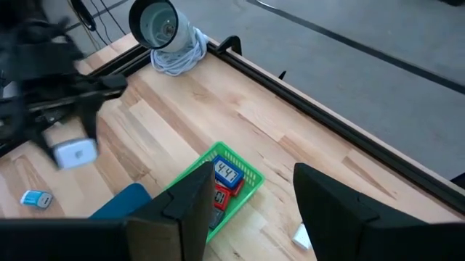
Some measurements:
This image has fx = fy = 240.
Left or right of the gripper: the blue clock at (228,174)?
That's left.
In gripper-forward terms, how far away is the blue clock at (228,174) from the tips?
Still 27.7cm.
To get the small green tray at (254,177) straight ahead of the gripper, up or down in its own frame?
It's down.
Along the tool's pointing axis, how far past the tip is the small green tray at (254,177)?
Roughly 25.7cm.
